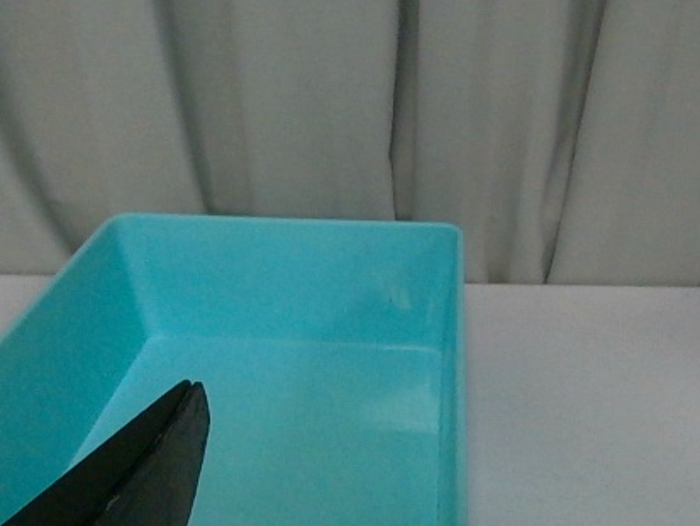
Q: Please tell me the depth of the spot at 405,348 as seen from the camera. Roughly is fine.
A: Roughly 50 cm.
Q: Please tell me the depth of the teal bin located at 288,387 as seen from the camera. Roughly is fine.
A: Roughly 47 cm.
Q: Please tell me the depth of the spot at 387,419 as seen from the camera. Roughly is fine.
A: Roughly 44 cm.
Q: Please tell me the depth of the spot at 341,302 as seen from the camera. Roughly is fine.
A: Roughly 48 cm.
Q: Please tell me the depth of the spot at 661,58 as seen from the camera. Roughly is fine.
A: Roughly 42 cm.
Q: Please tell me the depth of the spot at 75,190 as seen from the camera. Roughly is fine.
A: Roughly 56 cm.
